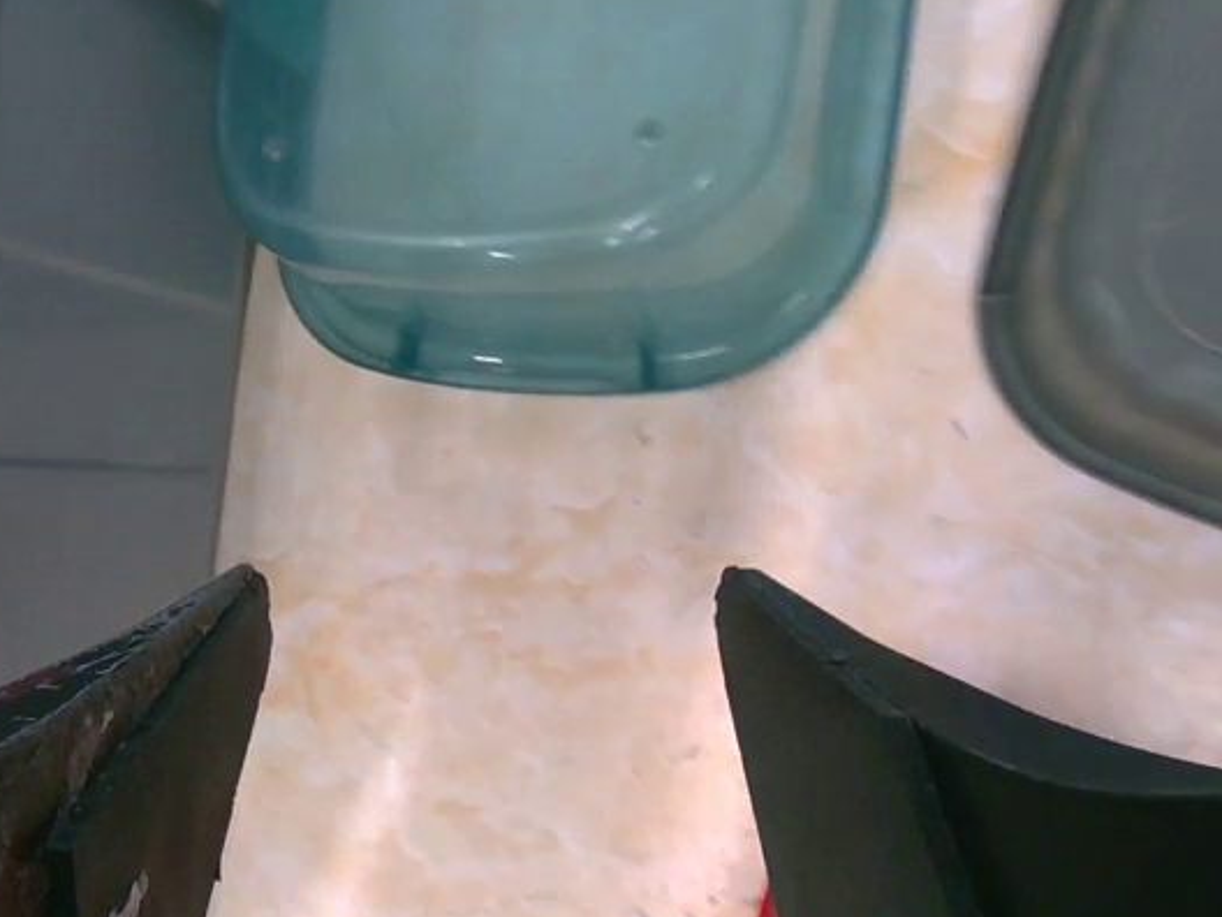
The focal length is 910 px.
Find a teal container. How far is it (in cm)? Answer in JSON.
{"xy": [549, 147], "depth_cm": 35.2}
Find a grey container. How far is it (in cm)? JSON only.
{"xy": [24, 417], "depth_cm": 29.6}
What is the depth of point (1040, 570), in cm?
28.2
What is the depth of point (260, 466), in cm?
39.9
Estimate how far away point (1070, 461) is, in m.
0.279
